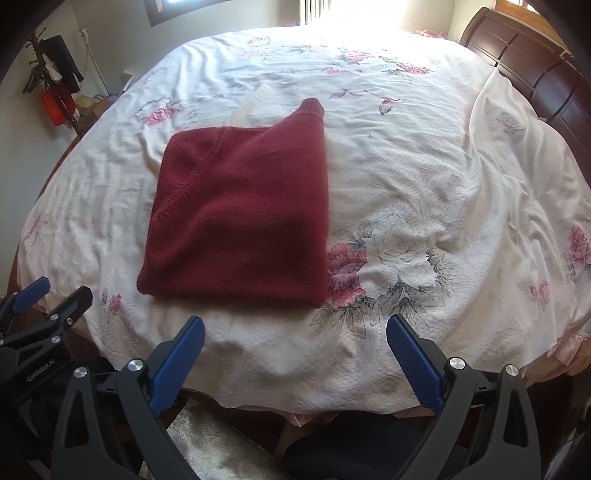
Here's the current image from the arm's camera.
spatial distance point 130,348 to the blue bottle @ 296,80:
Can't see any blue bottle.
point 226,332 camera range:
24 cm.
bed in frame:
Yes.
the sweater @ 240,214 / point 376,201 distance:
19 cm.
